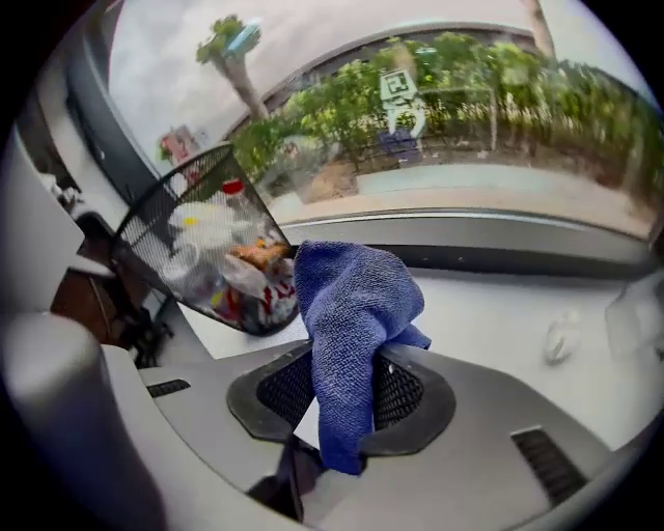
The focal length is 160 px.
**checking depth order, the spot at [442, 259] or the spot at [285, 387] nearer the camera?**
the spot at [285, 387]

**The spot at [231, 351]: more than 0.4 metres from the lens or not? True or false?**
false

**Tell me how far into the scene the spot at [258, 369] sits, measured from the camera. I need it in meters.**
0.062 metres

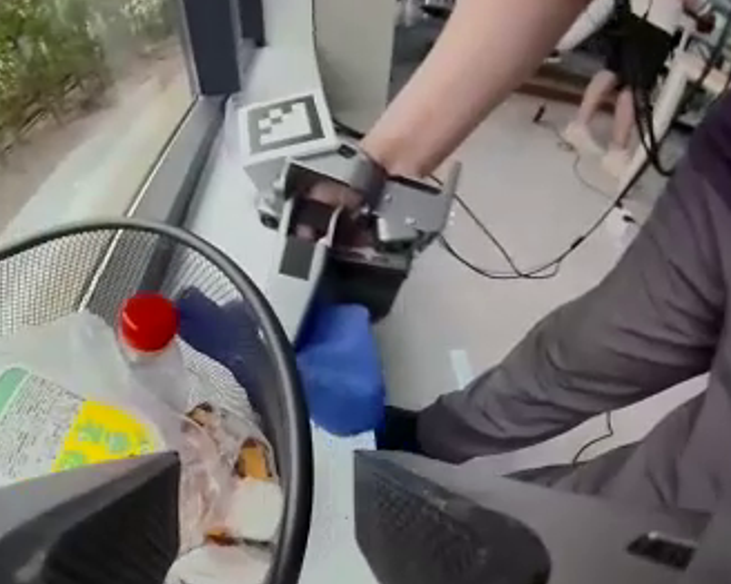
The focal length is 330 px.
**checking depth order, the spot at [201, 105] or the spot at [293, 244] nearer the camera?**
the spot at [293, 244]

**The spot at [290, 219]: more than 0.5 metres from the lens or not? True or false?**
false

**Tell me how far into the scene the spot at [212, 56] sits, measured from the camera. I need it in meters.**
0.677 metres

